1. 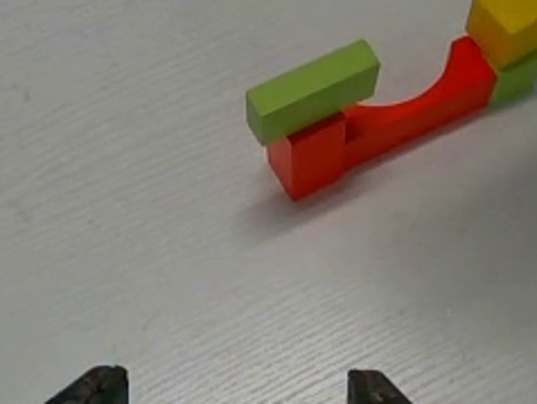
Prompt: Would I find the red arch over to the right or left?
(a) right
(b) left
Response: (a) right

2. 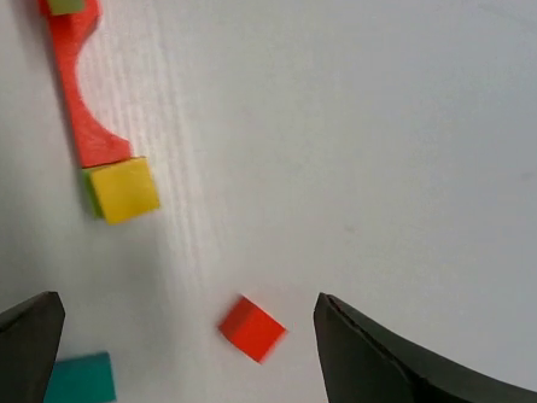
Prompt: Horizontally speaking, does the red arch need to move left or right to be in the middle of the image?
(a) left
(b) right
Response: (b) right

